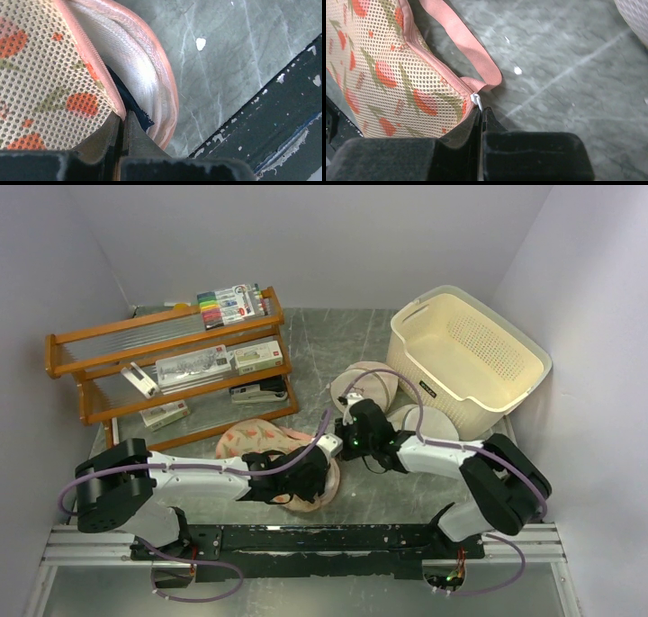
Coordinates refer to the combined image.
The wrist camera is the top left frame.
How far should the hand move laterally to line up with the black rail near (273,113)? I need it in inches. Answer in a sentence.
Laterally, the black rail near (273,113) lies away from the gripper tips by 5.5 inches to the right.
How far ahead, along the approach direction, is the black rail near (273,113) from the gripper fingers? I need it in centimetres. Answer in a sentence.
Projected onto the approach axis, the distance from the fingertips to the black rail near (273,113) comes to 3.3 centimetres.
